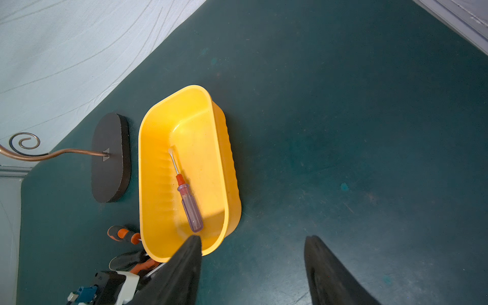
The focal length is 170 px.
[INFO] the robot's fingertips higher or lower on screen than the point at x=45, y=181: lower
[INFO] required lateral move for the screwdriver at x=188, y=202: left
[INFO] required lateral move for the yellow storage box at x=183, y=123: left
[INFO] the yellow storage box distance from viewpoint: 37 cm
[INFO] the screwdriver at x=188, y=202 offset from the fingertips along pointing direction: 18 cm
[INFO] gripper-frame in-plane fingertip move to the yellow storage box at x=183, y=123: 14 cm left and 3 cm down
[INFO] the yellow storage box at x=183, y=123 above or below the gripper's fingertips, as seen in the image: above
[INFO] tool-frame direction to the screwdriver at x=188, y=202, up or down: down
